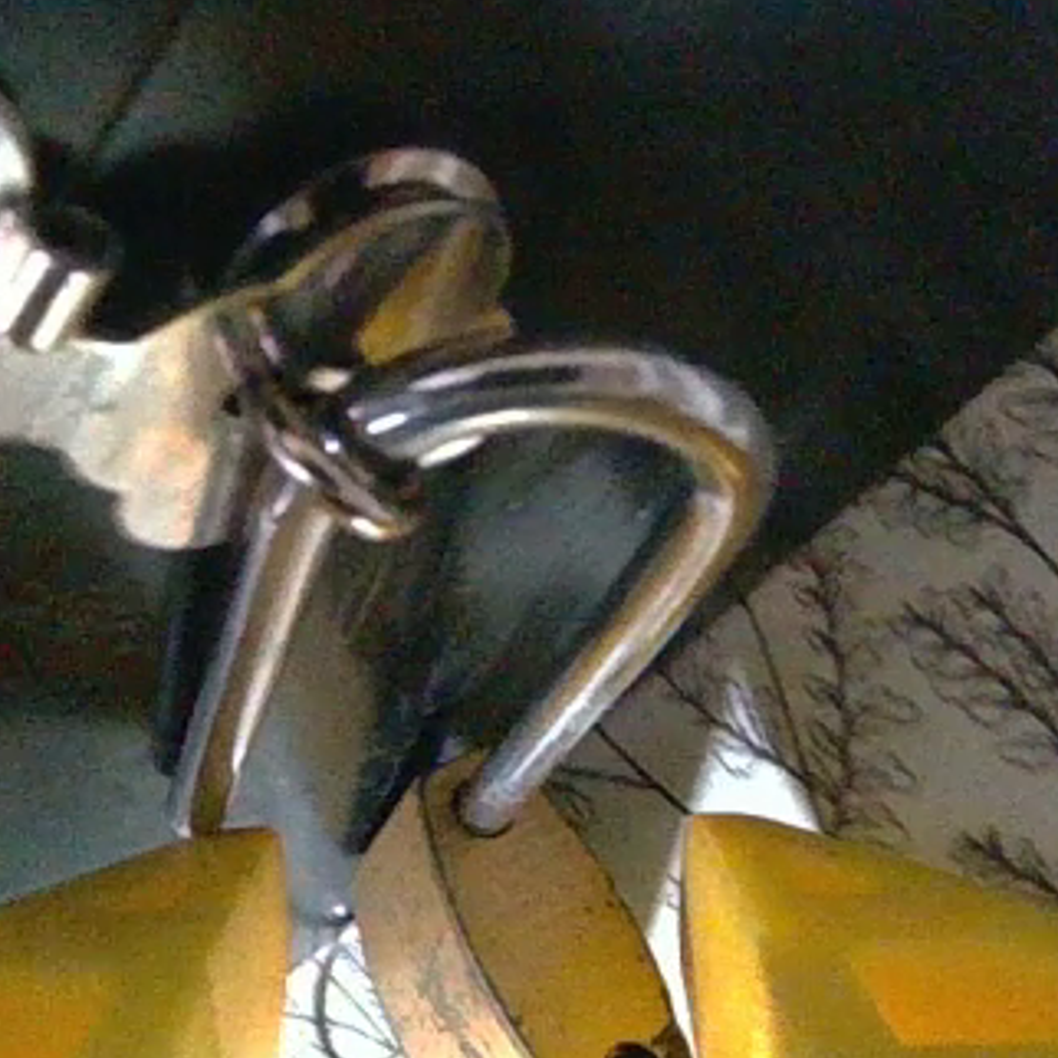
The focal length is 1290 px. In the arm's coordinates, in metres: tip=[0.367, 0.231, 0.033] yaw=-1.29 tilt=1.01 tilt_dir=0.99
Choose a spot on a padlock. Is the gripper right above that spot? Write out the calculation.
Padlock: pixel (527, 984)
Spot straight below the gripper: (622, 865)
Error right in the picture ≈ -0.002 m
Error up in the picture ≈ -0.008 m
Picture right, in the arm's axes = (cos(yaw), sin(yaw)) = (cos(-1.29), sin(-1.29)) = (0.277, -0.961)
Picture up, in the arm's axes = (-sin(yaw), cos(yaw)) = (0.961, 0.277)
Move = error right × picture right + error up × picture up = -0.002 × (0.277, -0.961) + (-0.008) × (0.961, 0.277) = (-0.008, 0.000) m
Target = tip + move = (0.367, 0.231) + (-0.008, 0.000) = (0.359, 0.231) m
Distance to move = √((-0.008)² + 0.000²) = 0.008 m
Lined up (within 0.02 m)? 0.008 < 0.02, so yes
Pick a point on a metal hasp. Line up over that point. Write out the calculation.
Metal hasp: pixel (113, 382)
Spot straight below the gripper: (622, 865)
Error right in the picture ≈ 0.020 m, after correcting for the viewing angle (in raw pixels, the point is left of the landing spot)
Error up in the picture ≈ 0.026 m
Picture right, in the arm's axes = (cos(yaw), sin(yaw)) = (cos(-1.29), sin(-1.29)) = (0.277, -0.961)
Picture up, in the arm's axes = (-sin(yaw), cos(yaw)) = (0.961, 0.277)
Move = error right × picture right + error up × picture up = 0.020 × (0.277, -0.961) + 0.026 × (0.961, 0.277) = (0.031, -0.012) m
Target = tip + move = (0.367, 0.231) + (0.031, -0.012) = (0.398, 0.219) m
Distance to move = √(0.031² + (-0.012)²) = 0.033 m
Already lined up (within 0.02 m)? 0.033 ≥ 0.02, so no
